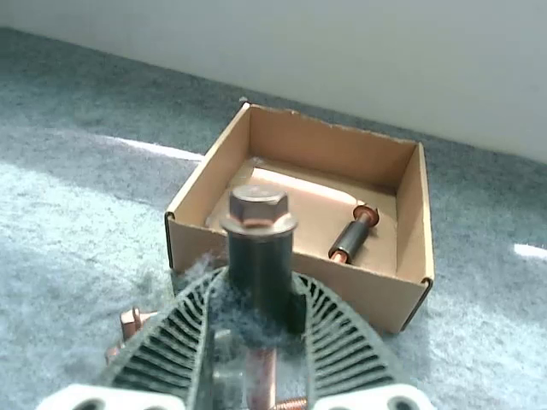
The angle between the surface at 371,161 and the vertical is 2°.
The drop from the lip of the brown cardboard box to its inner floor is 5.0 cm.
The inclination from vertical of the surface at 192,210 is 2°.
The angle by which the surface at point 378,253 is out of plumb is 89°.
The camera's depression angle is 40°.
